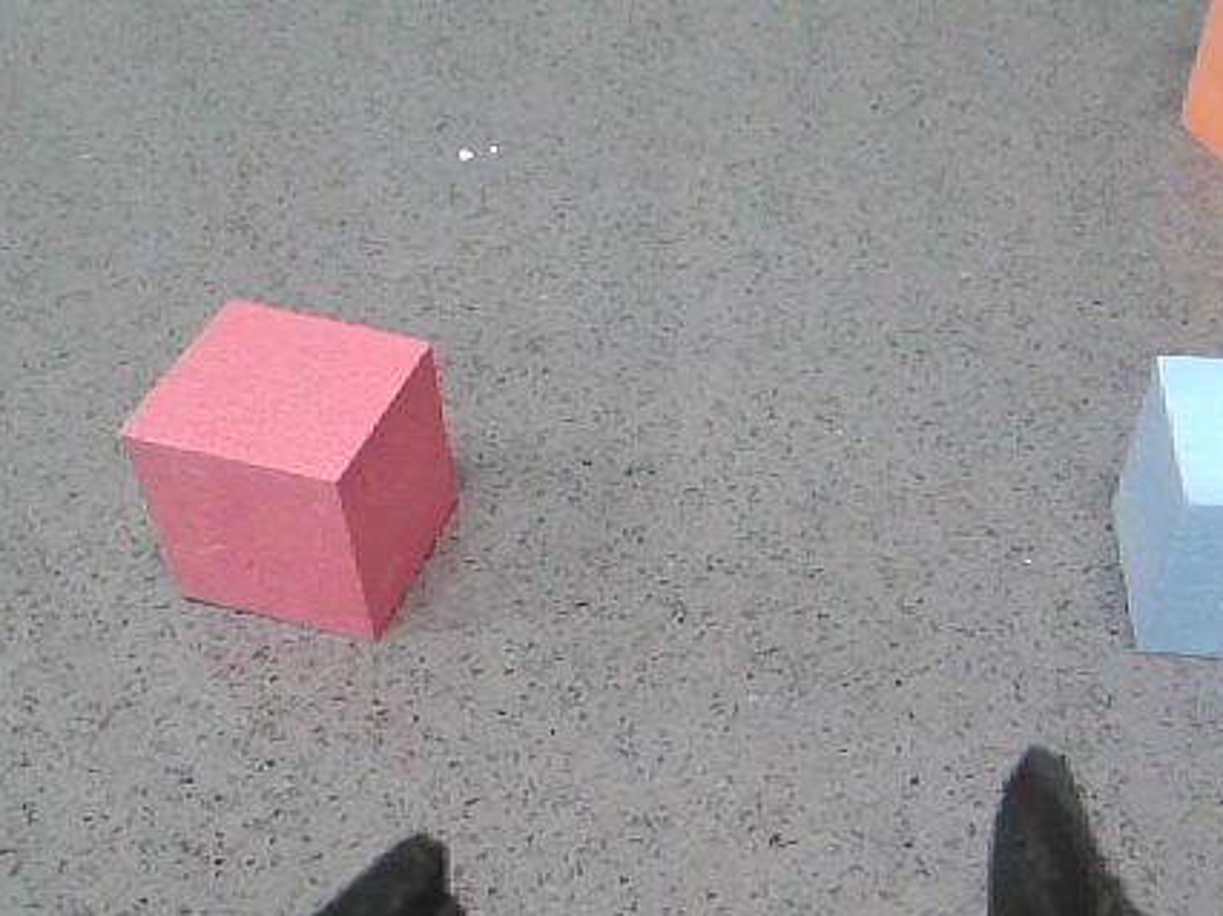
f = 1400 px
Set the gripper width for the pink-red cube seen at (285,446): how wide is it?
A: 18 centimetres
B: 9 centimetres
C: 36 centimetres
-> B
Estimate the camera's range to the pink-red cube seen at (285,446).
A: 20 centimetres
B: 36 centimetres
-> B
